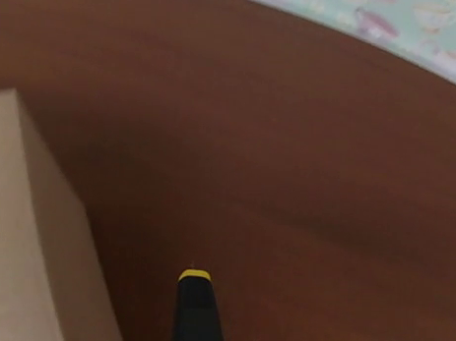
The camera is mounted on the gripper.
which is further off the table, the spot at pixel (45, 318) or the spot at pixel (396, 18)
The spot at pixel (45, 318).
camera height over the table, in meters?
0.337 meters.
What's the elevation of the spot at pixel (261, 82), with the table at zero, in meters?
0.000 meters.
